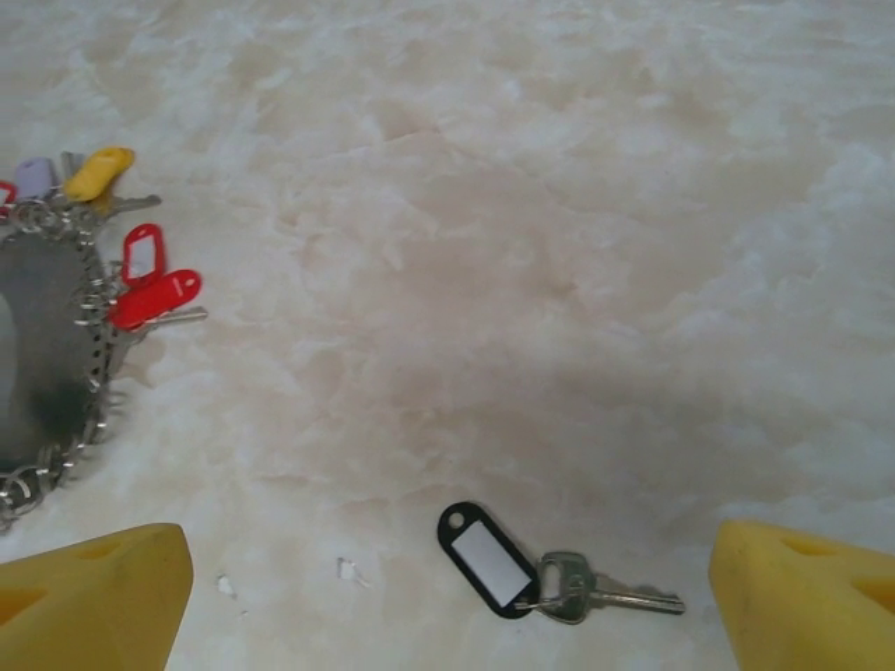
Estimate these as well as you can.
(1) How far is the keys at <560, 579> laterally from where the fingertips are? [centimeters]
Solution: 4.2cm right
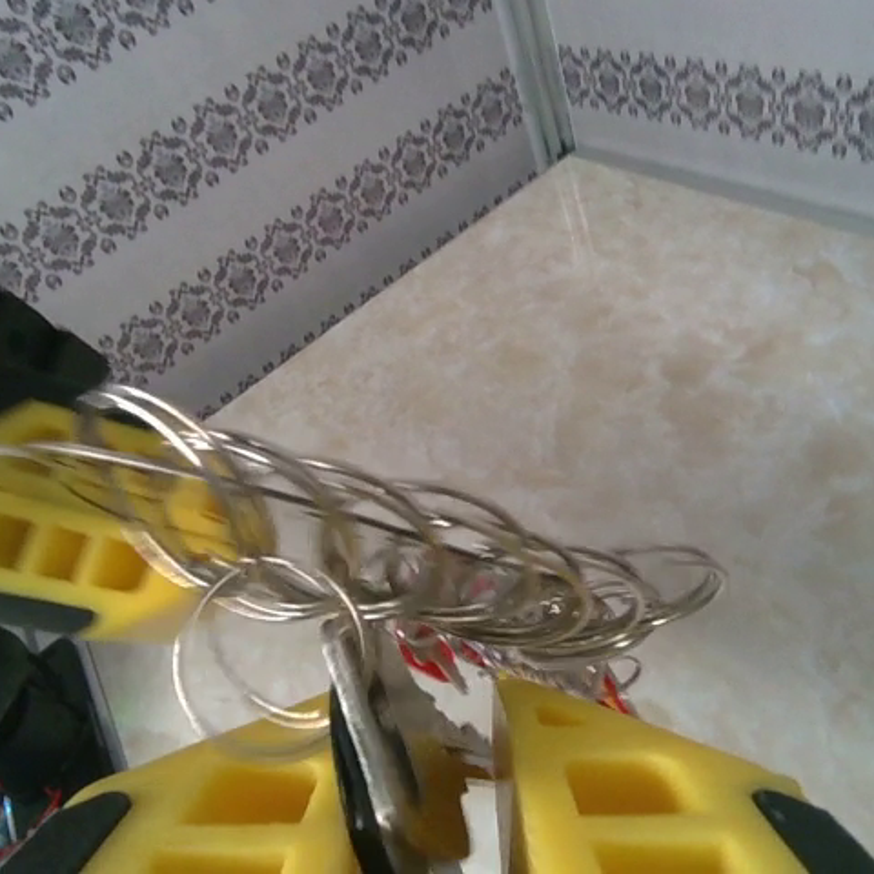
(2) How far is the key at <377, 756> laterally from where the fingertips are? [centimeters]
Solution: 0.7cm left
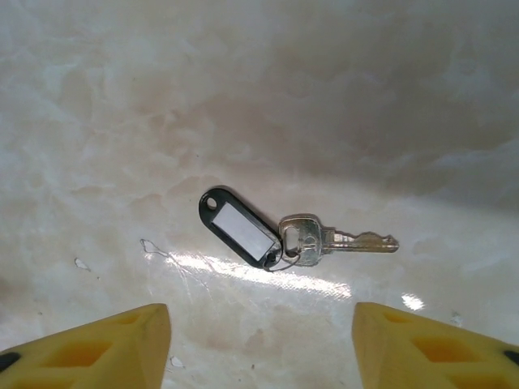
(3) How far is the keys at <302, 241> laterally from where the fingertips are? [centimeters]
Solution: 2.0cm right
